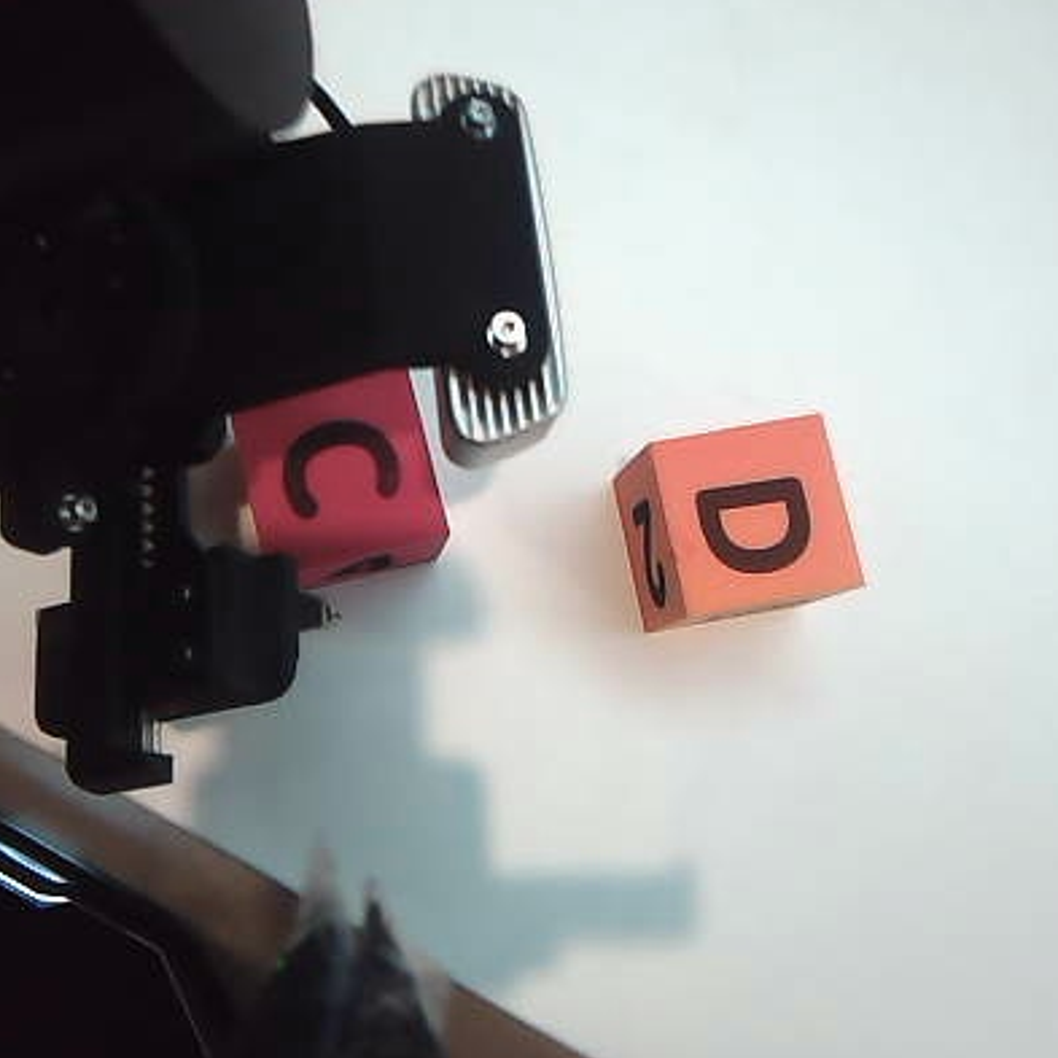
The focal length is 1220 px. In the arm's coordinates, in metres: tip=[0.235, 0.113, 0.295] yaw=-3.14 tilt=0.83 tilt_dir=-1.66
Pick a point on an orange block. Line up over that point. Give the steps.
Orange block: at (733, 512)
Spot straight below the gripper: (347, 833)
Gap right in the image ~ 0.102 m
Gap up in the image ~ 0.088 m
Image right, in the arm's axes = (cos(yaw), sin(yaw)) = (cos(-3.14), sin(-3.14)) = (-1.000, -0.002)
Image up, in the arm's axes = (-sin(yaw), cos(yaw)) = (0.002, -1.000)
Move = gap right * image right + gap up * image up = 0.102 * (-1.000, -0.002) + 0.088 * (0.002, -1.000) = (-0.102, -0.088) m
New position = tip + move = (0.235, 0.113) + (-0.102, -0.088) = (0.133, 0.025) m
Distance to move = sqrt((-0.102)**2 + (-0.088)**2) = 0.135 m
Lined up to begin with (within 0.02 m)? 0.135 >= 0.02, so no
